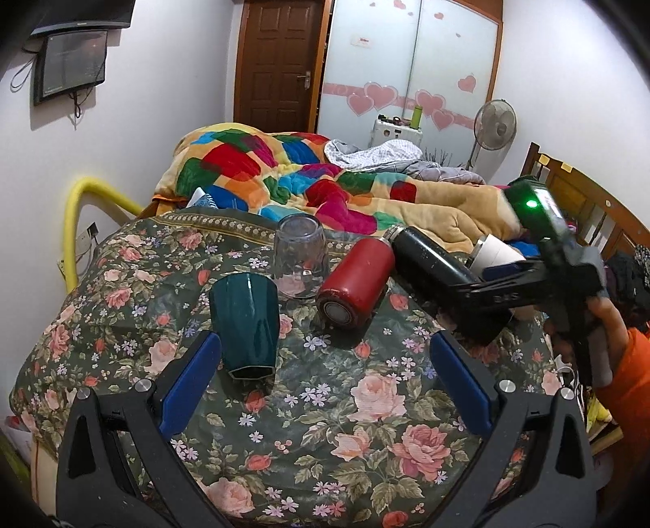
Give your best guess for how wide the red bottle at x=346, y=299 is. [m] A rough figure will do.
0.06

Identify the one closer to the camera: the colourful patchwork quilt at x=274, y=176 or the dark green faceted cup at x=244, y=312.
dark green faceted cup

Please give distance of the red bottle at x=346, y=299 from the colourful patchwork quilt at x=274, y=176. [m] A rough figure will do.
0.63

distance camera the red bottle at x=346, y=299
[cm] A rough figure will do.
24

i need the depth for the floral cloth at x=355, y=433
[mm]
187

